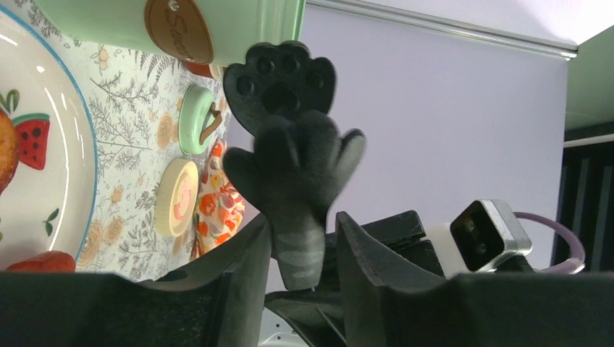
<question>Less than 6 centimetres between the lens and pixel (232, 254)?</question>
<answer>no</answer>
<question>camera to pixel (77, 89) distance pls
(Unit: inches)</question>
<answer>7.8 inches</answer>
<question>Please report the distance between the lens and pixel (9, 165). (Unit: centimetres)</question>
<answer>15.5 centimetres</answer>
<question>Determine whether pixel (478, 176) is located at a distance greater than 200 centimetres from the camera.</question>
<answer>no</answer>
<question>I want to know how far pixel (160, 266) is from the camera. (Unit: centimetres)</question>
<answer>46.5 centimetres</answer>
